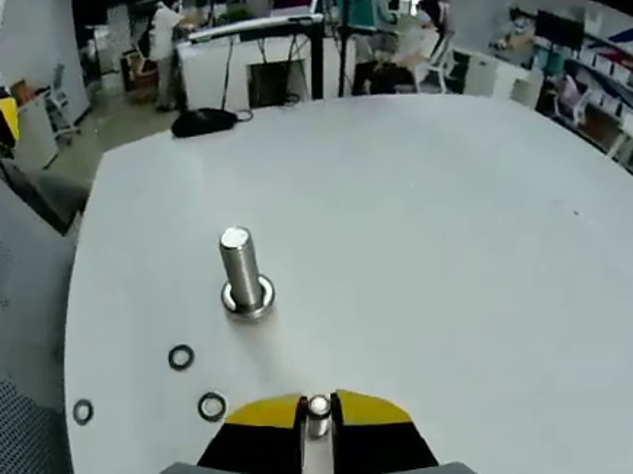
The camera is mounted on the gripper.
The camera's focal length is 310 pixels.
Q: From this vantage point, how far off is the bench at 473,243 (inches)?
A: approximately 10.6 in
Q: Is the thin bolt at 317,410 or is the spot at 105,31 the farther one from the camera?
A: the spot at 105,31
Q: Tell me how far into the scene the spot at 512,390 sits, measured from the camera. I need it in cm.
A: approximately 15.8 cm
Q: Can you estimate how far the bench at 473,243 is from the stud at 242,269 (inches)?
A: approximately 8.5 in
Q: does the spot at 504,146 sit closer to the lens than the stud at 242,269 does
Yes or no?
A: no
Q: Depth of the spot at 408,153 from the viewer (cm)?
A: approximately 41.0 cm
